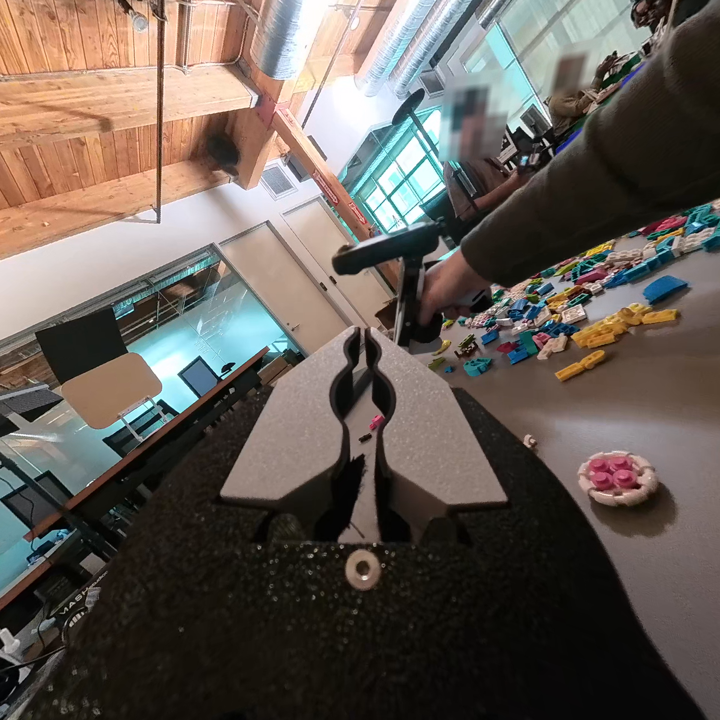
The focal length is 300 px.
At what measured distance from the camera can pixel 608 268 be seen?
0.997 feet

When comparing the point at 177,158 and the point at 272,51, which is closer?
the point at 272,51

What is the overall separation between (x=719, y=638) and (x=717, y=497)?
0.159 feet

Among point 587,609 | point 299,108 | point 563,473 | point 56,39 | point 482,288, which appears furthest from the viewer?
point 299,108

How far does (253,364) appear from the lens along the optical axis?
1.740 m

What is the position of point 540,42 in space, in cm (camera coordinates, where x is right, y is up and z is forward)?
(292.7, 515.2, 489.7)

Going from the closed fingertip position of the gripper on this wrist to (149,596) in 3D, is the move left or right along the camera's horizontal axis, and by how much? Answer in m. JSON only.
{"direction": "left", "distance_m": 0.035}

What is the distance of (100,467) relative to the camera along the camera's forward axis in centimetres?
298.6

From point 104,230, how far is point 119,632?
15.045 ft

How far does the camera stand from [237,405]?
7.240 ft

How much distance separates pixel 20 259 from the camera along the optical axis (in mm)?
2918

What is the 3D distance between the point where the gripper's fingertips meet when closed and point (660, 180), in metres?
0.230

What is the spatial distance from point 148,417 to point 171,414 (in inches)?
5.83

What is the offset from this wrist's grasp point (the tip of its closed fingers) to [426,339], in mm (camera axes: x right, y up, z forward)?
(83, 11, 221)

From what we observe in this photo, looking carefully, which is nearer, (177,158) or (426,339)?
(426,339)

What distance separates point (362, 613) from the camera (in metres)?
0.045

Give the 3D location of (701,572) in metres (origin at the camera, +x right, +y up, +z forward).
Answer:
(0.113, -0.070, 0.100)

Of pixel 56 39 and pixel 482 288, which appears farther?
pixel 56 39

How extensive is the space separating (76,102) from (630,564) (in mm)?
3790

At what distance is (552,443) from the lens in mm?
179

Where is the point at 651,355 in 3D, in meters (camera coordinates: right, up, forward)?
(0.178, 0.003, 0.184)

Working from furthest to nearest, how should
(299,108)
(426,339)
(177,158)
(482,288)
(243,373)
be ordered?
(299,108)
(177,158)
(243,373)
(426,339)
(482,288)

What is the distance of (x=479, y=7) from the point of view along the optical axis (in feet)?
15.277

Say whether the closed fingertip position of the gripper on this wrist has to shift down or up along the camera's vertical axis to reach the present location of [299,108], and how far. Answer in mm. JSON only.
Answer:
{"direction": "up", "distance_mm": 3868}

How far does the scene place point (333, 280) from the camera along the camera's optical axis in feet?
16.201

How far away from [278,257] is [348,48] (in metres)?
3.052

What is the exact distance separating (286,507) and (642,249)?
37.8cm
